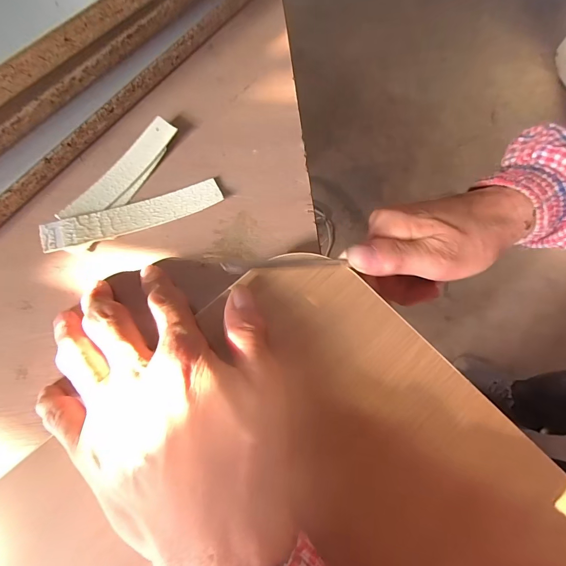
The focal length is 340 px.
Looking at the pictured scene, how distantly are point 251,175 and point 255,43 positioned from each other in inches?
5.55

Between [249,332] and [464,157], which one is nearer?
[249,332]

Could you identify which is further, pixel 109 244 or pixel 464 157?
pixel 464 157

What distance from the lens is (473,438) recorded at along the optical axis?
19.1 cm

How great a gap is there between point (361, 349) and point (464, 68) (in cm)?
159.4

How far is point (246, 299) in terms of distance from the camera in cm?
20.6

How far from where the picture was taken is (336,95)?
1.31 metres

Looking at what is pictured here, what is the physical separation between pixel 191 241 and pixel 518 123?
4.828ft

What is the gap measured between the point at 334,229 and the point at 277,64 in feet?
2.92

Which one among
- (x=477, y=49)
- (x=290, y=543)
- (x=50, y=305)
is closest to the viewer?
(x=290, y=543)

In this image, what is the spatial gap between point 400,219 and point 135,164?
205mm

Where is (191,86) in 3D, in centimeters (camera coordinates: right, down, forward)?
(-8.0, -17.1, 29.7)

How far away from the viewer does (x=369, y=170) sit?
1247 mm

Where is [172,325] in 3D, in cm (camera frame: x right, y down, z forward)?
(-6.3, 2.4, 19.2)

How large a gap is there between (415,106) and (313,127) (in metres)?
0.40

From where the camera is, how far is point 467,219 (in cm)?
22.7

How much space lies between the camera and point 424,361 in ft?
0.67

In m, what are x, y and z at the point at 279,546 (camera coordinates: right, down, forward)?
(-0.002, 0.108, 0.139)

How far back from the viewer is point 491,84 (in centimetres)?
130.6

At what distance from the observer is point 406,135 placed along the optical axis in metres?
1.28

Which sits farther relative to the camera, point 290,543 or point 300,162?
point 300,162

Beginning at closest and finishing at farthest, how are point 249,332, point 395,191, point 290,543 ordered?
point 290,543
point 249,332
point 395,191

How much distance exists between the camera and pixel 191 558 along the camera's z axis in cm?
13.8
